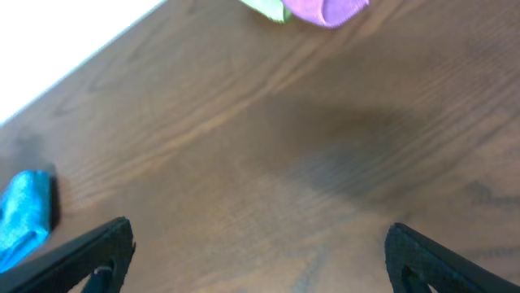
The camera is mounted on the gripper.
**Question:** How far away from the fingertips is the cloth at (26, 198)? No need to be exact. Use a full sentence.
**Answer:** From the fingertips, the distance to the cloth at (26, 198) comes to 44 cm.

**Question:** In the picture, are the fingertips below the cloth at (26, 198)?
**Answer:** Yes.

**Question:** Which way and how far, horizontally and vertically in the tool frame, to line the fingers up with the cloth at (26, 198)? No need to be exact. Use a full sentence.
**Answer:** The in-plane displacement from the gripper axis to the cloth at (26, 198) amounts to 33 cm left and 15 cm down.

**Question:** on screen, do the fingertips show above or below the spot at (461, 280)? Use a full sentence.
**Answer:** In the picture, the fingertips are above the spot at (461, 280).

